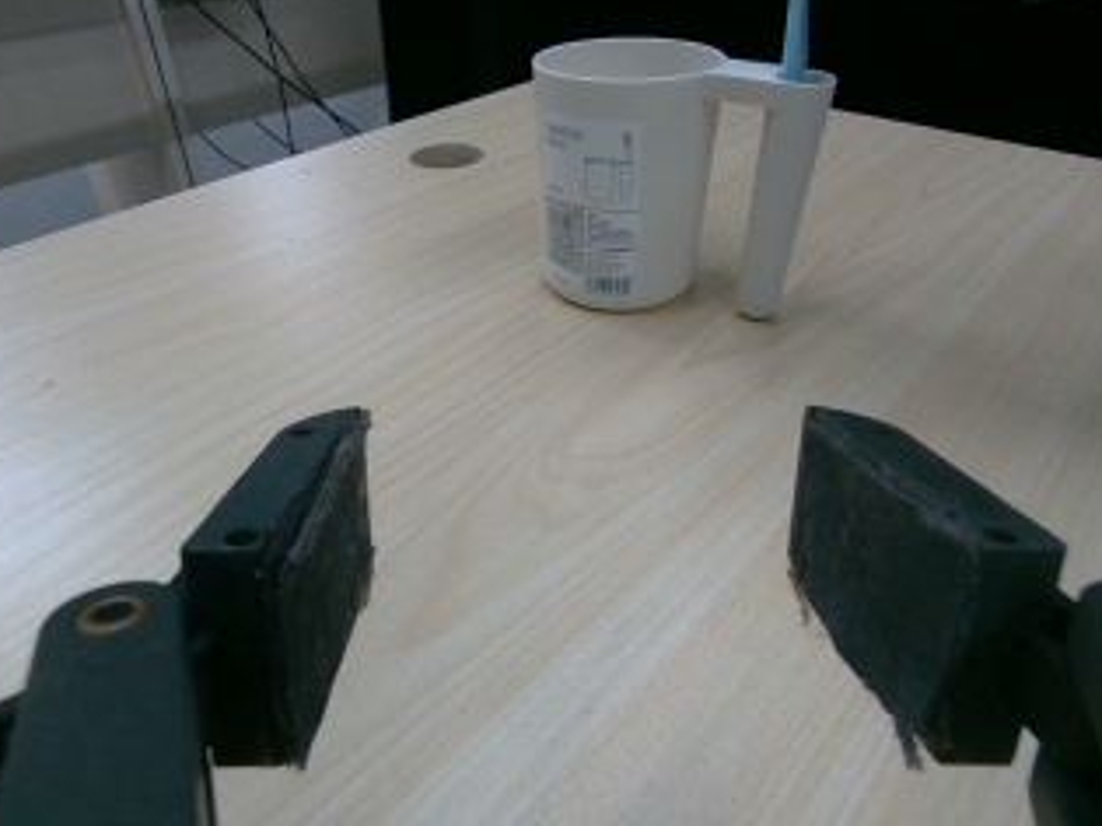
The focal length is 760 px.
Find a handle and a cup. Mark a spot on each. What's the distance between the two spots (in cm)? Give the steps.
Handle: pixel (750, 82), depth ≈ 26.6 cm
Cup: pixel (631, 92), depth ≈ 26.9 cm
Offset in the image plane ≈ 4.1 cm
Depth offset = 26.9 - 26.6 = 0.3 cm
Straight-line distance = sqrt(offset in the image plane^2 + depth offset^2) = sqrt(4.1^2 + 0.3^2) = 4.1 cm
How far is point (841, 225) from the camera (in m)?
0.397
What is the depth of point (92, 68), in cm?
134.9
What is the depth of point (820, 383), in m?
0.286
